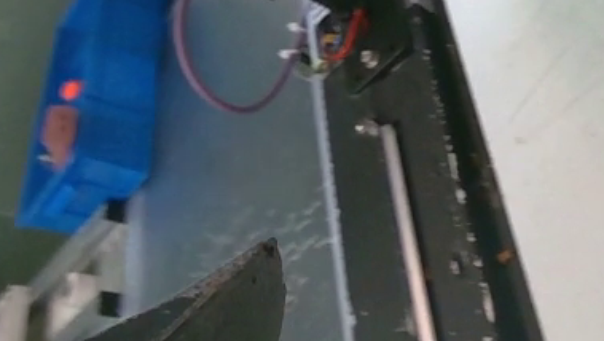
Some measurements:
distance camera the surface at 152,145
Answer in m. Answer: It's roughly 0.88 m from the lens.
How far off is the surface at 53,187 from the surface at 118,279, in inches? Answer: Around 5 in, point to point.
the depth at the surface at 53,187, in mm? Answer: It's about 870 mm away.
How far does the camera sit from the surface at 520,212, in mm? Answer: The surface at 520,212 sits about 387 mm away.
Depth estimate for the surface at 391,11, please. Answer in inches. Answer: 21 in.
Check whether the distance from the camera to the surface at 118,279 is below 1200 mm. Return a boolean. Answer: true
